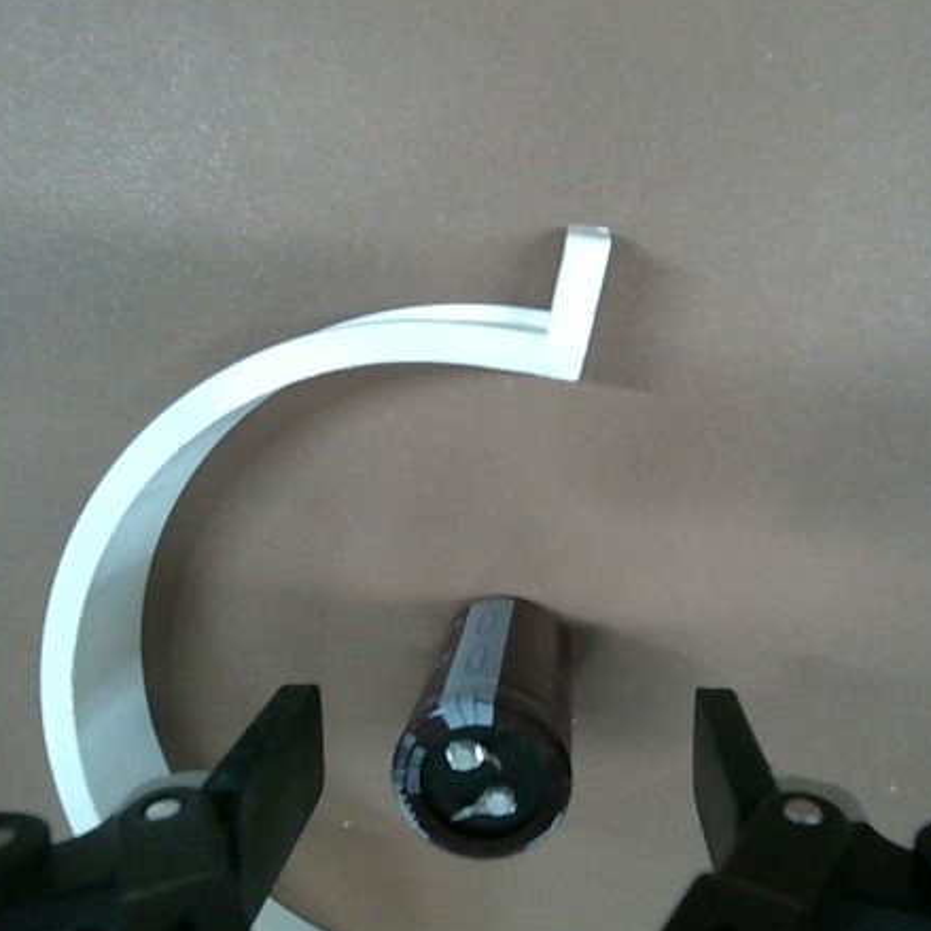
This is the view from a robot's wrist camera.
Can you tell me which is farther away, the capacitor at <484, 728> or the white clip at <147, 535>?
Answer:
Comparing the white clip at <147, 535> and the capacitor at <484, 728>, the more distant object is the white clip.
